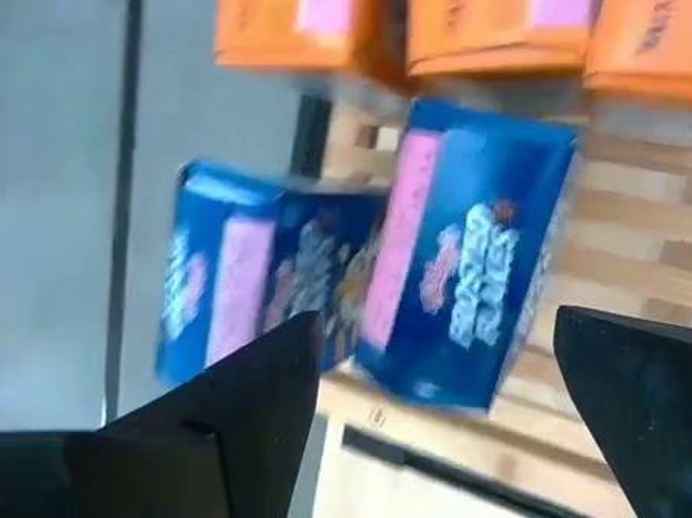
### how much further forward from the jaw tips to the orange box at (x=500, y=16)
1 inch

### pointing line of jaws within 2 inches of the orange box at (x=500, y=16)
No

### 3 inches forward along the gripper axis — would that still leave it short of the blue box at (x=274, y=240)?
No

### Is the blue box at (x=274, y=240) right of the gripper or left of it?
Left

